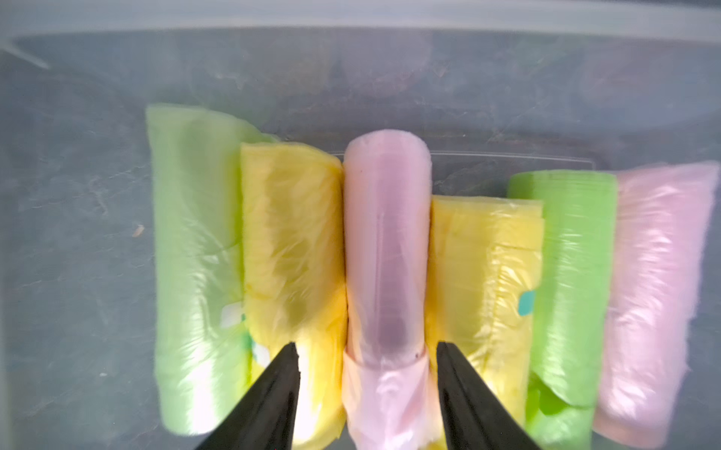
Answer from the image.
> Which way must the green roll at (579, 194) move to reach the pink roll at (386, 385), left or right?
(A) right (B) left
B
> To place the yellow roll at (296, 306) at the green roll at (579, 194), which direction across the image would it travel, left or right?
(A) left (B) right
B
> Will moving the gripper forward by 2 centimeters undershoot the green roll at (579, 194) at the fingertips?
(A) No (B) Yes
B
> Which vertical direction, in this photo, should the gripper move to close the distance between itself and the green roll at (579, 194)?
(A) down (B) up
B
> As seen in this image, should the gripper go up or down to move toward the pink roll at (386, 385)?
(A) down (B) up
A
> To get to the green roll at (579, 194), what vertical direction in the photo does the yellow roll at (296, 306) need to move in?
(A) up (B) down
A
